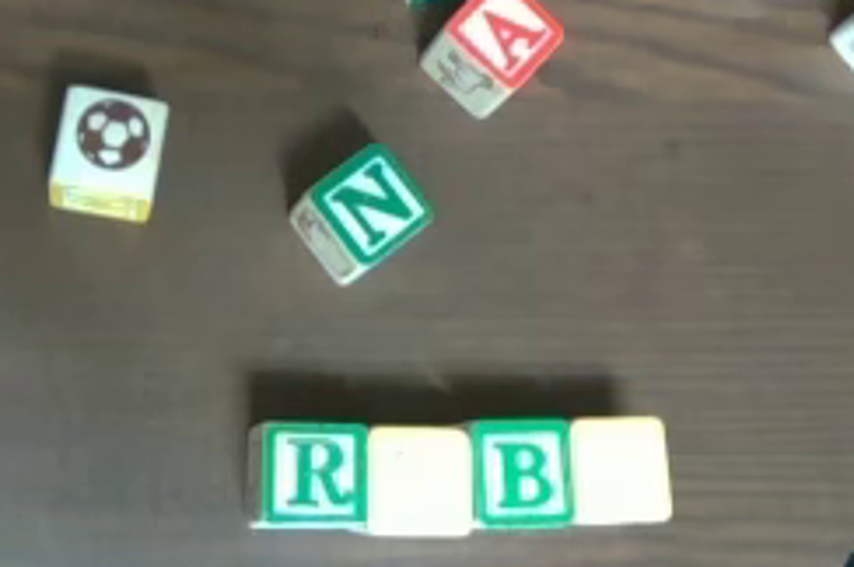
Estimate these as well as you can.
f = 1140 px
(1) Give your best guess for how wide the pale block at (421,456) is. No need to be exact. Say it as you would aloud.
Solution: Twenty-nine millimetres.
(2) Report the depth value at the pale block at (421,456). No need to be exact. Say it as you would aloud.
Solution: Three hundred twenty-two millimetres.
